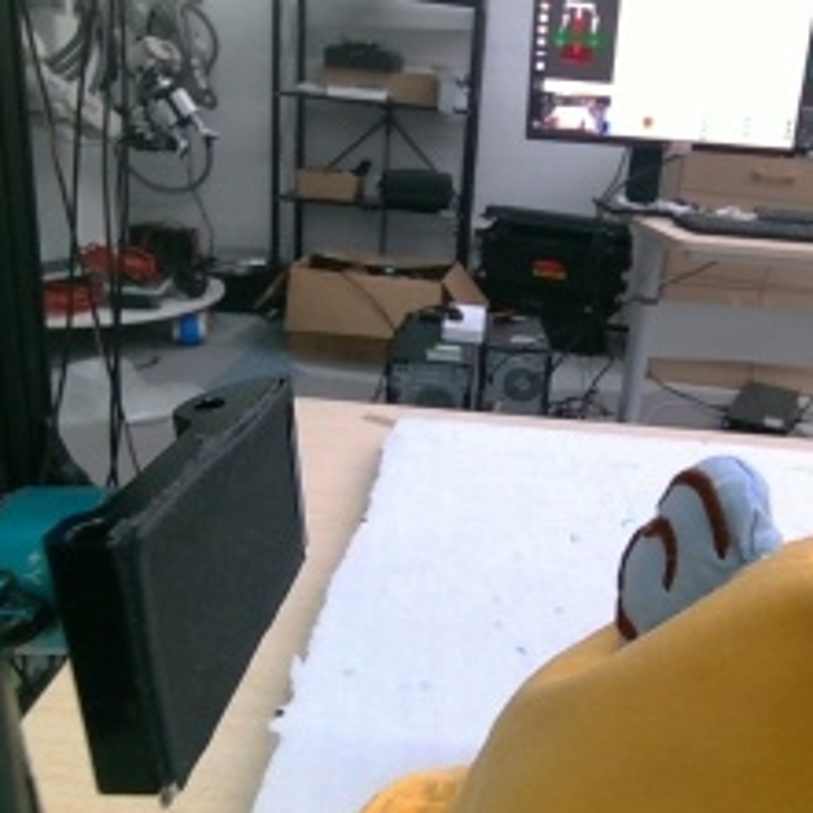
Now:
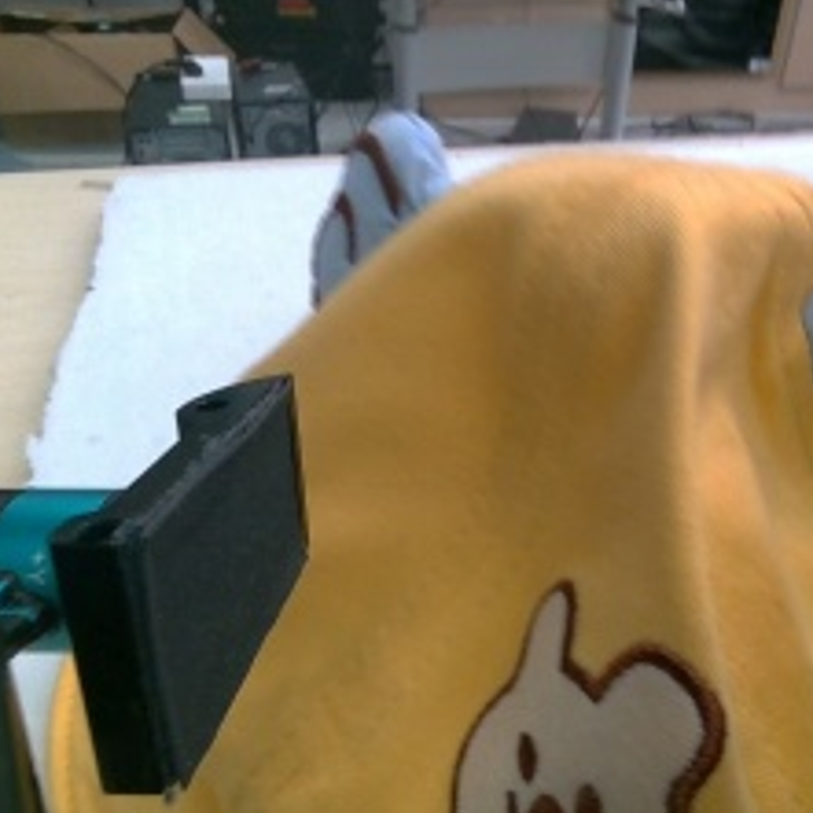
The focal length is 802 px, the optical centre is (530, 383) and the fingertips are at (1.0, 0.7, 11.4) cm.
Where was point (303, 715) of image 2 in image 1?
out of view
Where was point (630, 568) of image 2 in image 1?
out of view
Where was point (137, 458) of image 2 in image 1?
[383, 704]
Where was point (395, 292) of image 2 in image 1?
[727, 643]
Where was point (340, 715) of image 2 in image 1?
out of view
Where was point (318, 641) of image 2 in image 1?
out of view
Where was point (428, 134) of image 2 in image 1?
[760, 484]
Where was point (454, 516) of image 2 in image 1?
out of view
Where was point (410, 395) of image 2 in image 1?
[726, 750]
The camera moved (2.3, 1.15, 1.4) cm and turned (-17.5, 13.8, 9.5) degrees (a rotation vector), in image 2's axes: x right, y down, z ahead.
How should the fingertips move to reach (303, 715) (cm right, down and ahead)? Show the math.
In image 1: out of view, so can't triangulate
Estimated depth: about 13.8 cm
Right of the camera = (x - centre x) * depth / focal length = (303 - 530) * 13.8 / 802 = -3.9 cm
Down from the camera = (y - centre y) * depth / focal length = (715 - 383) * 13.8 / 802 = 5.7 cm
From the fingertips = (right, down, depth) - fingertips = (-3.9, 5.7, 13.8) - (1.0, 0.7, 11.4) = (-4.9, 5.0, 2.4) cm
If I closed now, would that point be between the fingertips? no
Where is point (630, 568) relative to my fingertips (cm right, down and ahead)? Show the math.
In image 1: out of view, so can't triangulate
Estimated depth: about 10.1 cm
Right of the camera = (x - centre x) * depth / focal length = (630 - 530) * 10.1 / 802 = 1.3 cm
Down from the camera = (y - centre y) * depth / focal length = (568 - 383) * 10.1 / 802 = 2.3 cm
From the fingertips = (right, down, depth) - fingertips = (1.3, 2.3, 10.1) - (1.0, 0.7, 11.4) = (0.3, 1.6, -1.3) cm
If I closed now, would that point be between the fingertips? maybe
